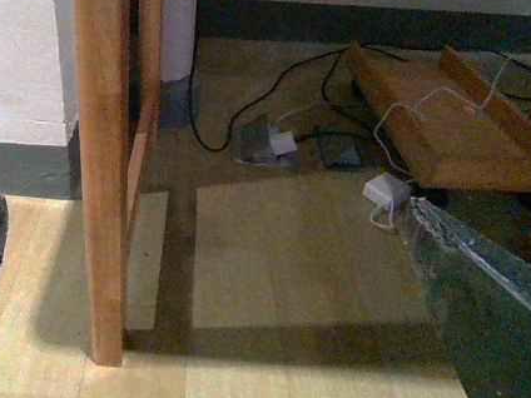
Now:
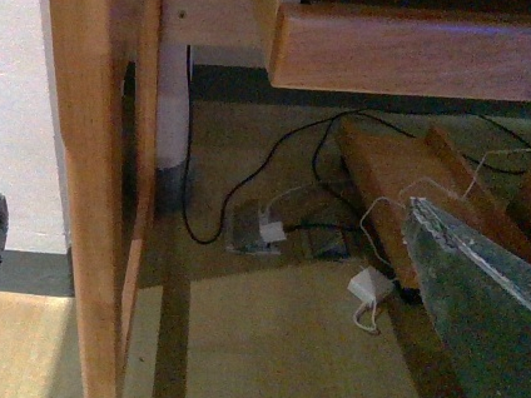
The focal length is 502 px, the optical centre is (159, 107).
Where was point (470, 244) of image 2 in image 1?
on the gripper
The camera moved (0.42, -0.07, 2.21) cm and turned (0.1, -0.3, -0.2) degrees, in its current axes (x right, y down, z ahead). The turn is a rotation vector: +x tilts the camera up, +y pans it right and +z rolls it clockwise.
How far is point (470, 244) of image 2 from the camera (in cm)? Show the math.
Same point in image 1: it moves with the camera, so can't triangulate
Depth by eye ≈ 8.4 cm
